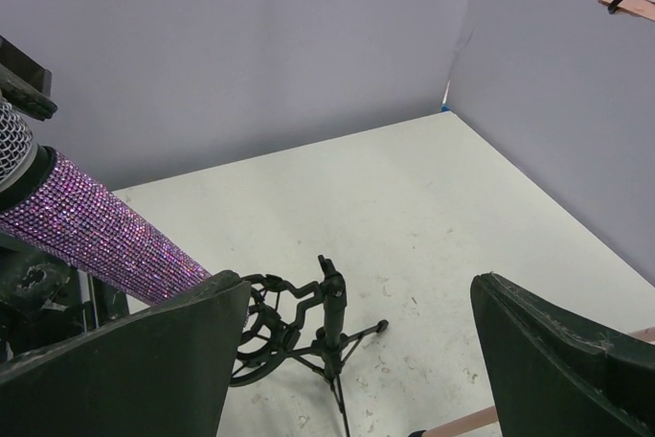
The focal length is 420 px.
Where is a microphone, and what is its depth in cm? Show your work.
Position in the image: (29, 191)
Edge pixels: (24, 241), (84, 173)
Size in pixels = sqrt((84 - 24)**2 + (241 - 173)**2) = 91 px
Actual size ~ 3.9 cm
Distance = focal length * actual size / size in pixels = 420 * 3.9 / 91 = 18.0 cm
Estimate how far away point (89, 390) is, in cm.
6.6
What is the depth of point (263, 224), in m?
0.654
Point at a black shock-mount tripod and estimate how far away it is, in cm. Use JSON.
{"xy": [259, 361], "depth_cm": 33.3}
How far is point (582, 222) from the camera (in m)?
0.723
